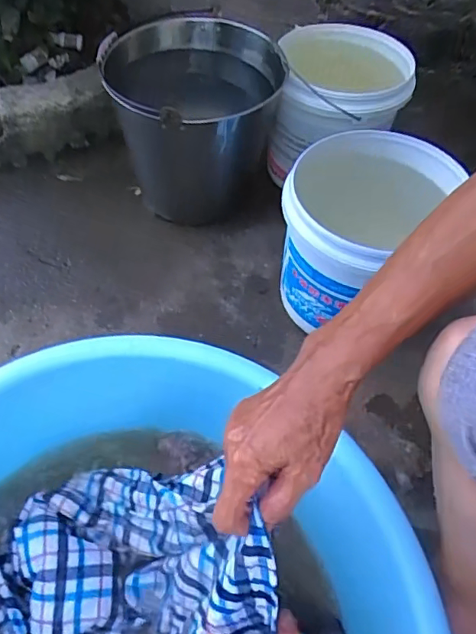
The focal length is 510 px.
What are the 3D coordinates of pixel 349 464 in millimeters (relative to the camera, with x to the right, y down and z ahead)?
(124, 163, 612)

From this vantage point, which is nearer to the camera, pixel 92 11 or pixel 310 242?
pixel 310 242

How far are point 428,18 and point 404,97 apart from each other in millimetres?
886

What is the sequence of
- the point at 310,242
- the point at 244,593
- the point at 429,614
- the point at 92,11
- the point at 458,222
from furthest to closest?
the point at 92,11 > the point at 310,242 > the point at 429,614 > the point at 244,593 > the point at 458,222

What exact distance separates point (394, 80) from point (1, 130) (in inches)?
34.21

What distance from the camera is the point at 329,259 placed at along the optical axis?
70.6cm

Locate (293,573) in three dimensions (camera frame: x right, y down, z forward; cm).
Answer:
(6.1, 28.7, 62.2)

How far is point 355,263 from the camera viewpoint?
690mm

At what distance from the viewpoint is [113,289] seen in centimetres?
91.6

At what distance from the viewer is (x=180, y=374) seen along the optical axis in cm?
63.6

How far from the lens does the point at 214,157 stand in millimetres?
996

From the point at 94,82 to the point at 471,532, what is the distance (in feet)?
3.392

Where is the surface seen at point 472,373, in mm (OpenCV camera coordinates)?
(139, 33, 325)

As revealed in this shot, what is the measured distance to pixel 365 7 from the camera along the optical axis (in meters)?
1.592

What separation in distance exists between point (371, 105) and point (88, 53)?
0.815m

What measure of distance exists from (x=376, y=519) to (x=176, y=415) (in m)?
0.267

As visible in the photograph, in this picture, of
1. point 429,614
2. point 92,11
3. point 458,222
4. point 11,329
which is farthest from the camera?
point 92,11

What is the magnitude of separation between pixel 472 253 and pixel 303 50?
2.762 feet

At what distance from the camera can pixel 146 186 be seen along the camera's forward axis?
103.4 cm

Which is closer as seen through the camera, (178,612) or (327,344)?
(327,344)

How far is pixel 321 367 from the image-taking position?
37.3 cm

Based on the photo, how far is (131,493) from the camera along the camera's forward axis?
593 mm

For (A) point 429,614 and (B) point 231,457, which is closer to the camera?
(B) point 231,457
